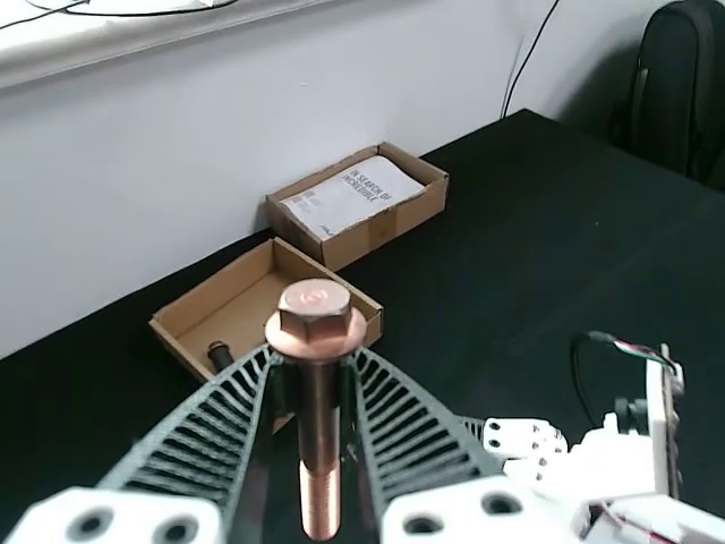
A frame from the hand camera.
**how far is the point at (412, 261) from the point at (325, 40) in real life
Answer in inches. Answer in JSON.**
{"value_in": 10.6}

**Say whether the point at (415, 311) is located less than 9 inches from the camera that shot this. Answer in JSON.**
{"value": false}

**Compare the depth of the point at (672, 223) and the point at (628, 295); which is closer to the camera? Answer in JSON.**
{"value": "point at (628, 295)"}

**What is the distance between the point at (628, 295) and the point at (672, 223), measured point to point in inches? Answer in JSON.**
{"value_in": 6.5}

